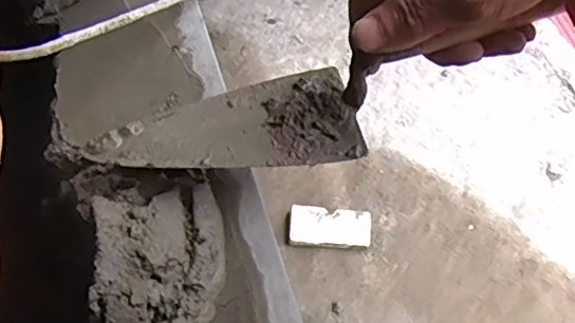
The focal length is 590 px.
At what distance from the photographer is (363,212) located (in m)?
1.501

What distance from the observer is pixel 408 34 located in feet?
0.986

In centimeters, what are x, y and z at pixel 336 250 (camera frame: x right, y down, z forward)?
(12.3, 22.3, 146.8)

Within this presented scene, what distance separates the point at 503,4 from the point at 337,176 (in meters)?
1.334

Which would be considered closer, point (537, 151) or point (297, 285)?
point (297, 285)

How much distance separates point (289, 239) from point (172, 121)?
112.9 centimetres

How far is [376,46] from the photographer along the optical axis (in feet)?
1.012

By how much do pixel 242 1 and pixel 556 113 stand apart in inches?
41.89

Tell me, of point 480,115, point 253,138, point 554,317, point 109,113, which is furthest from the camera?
point 480,115

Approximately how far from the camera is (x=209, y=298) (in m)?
0.339

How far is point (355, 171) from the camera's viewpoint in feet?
5.292

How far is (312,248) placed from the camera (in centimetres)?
147.0

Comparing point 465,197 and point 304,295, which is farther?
point 465,197

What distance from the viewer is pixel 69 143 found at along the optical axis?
0.412m

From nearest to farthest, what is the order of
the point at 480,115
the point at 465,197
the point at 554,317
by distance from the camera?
the point at 554,317, the point at 465,197, the point at 480,115

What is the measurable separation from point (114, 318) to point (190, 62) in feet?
0.685

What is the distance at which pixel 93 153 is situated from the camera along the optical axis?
347 mm

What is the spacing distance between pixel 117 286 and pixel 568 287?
4.463 ft

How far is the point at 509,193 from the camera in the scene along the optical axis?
155.5 cm

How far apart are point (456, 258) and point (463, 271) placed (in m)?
0.039

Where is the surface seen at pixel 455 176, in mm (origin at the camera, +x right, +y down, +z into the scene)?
(456, 42, 1600)

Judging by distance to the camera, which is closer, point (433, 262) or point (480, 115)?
point (433, 262)

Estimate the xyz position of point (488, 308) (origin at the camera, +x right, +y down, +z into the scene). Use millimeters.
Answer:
(472, 345, 1378)
